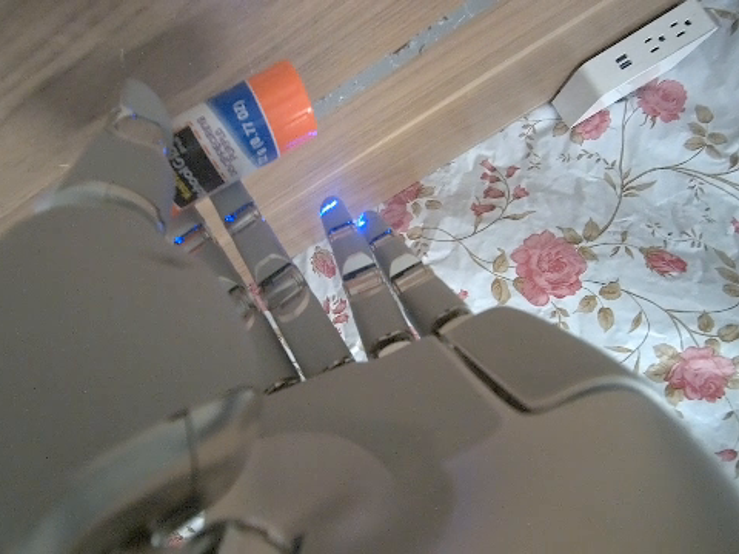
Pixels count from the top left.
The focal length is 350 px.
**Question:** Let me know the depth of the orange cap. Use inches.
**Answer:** approx. 4.8 in

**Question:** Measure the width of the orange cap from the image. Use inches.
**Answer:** approx. 0.6 in

